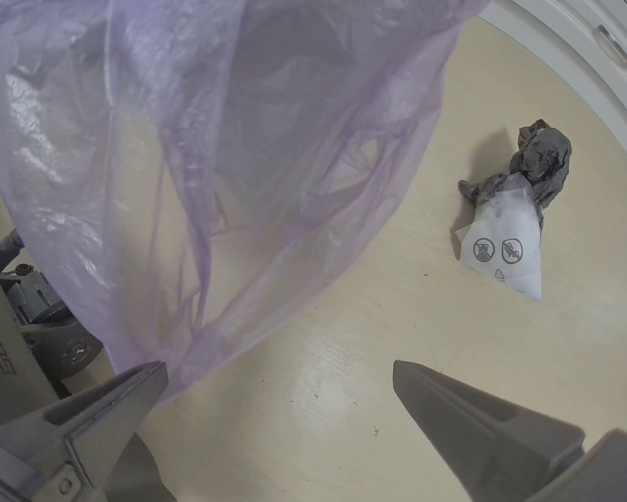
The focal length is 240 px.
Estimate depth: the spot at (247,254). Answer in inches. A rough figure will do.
Approx. 9 in

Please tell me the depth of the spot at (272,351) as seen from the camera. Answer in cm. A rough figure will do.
Approx. 25 cm

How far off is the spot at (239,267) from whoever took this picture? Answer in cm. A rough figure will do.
Approx. 24 cm

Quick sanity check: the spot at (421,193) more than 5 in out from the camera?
Yes

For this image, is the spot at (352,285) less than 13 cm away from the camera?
No

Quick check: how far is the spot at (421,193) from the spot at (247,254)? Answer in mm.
Approx. 215 mm

